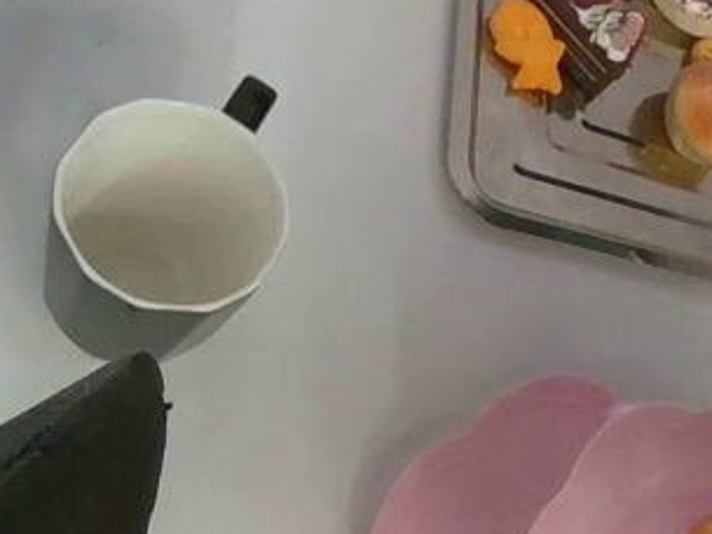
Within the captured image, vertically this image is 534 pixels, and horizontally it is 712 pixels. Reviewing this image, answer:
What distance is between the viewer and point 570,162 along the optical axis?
1.920ft

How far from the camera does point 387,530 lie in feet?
1.487

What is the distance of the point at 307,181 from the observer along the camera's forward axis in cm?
52.1

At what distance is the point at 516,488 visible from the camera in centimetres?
48.4

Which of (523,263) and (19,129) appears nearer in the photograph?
(19,129)

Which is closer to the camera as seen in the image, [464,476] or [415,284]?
[464,476]

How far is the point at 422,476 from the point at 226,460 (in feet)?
0.291

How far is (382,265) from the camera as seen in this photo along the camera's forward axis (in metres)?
0.519

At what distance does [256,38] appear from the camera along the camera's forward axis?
54.0cm

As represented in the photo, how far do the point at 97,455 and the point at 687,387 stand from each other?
491 mm

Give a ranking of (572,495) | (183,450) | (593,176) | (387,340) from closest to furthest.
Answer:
(572,495) → (183,450) → (387,340) → (593,176)

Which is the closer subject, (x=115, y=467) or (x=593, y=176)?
(x=115, y=467)

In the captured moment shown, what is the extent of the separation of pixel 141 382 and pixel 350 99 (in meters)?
0.420

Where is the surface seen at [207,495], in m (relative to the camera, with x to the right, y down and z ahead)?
(-0.063, 0.100, 0.450)

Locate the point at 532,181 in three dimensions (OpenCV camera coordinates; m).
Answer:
(0.103, -0.049, 0.572)

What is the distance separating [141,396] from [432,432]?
36.7 cm

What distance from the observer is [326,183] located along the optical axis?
0.525 meters

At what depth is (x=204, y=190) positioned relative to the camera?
1.369 ft

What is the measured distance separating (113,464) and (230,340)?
0.350m

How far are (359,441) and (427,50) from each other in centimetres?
23.2

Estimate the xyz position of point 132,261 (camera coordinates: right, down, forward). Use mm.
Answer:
(-99, -3, 466)

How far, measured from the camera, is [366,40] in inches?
22.24

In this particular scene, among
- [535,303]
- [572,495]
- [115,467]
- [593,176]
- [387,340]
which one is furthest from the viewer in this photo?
[593,176]
